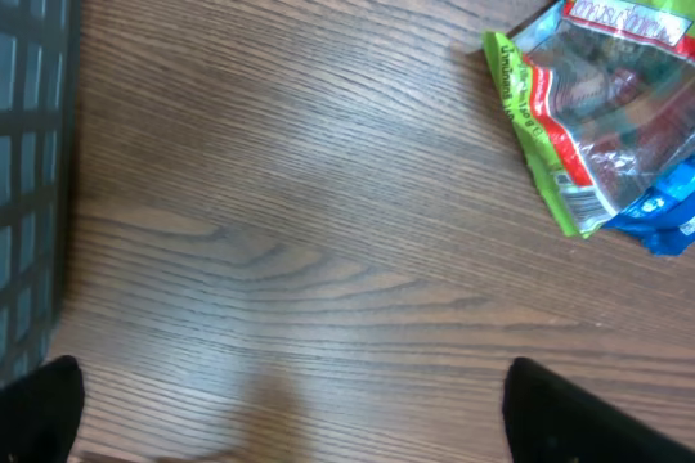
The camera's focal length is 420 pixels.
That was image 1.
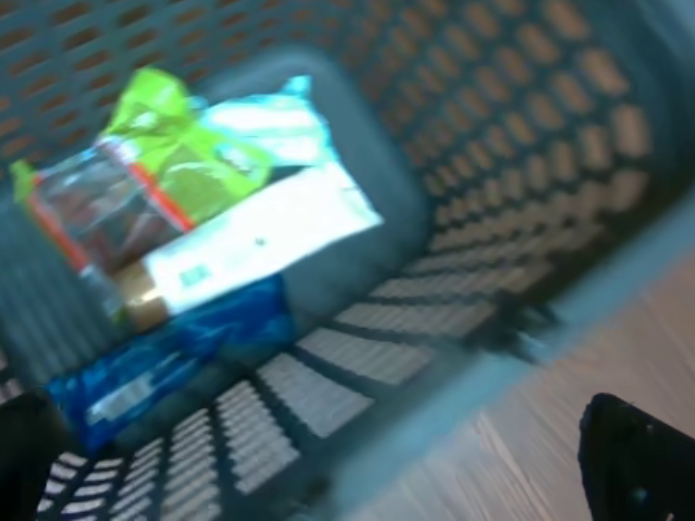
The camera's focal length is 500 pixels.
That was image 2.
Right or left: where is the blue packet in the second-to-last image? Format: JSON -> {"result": "right"}
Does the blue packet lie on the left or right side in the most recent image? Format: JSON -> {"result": "left"}
